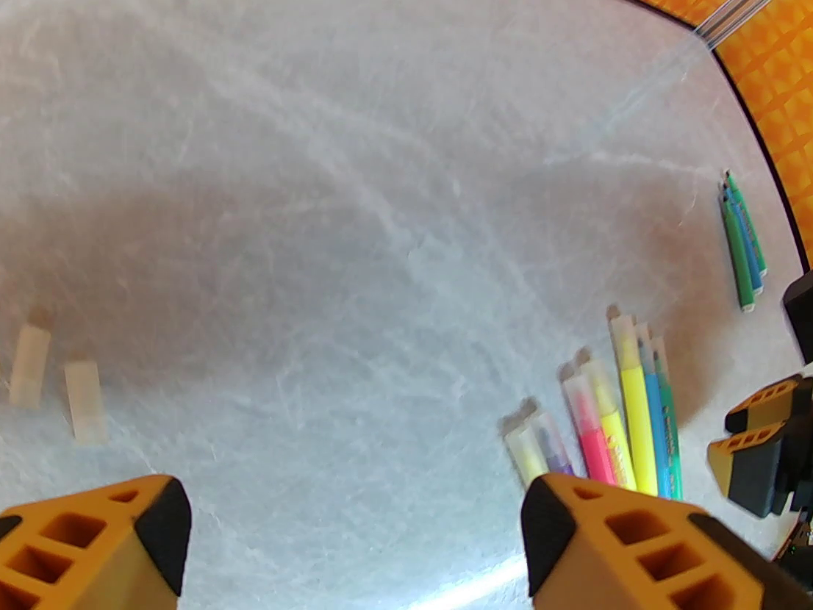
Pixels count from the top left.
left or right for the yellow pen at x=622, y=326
right
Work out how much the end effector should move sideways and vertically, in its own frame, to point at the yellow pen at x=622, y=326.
20.0 centimeters right, then 9.4 centimeters down
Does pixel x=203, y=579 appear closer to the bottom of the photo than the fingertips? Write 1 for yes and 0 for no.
1
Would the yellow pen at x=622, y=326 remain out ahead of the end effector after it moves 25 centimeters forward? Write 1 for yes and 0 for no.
0
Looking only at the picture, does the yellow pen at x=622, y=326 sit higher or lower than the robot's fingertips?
higher
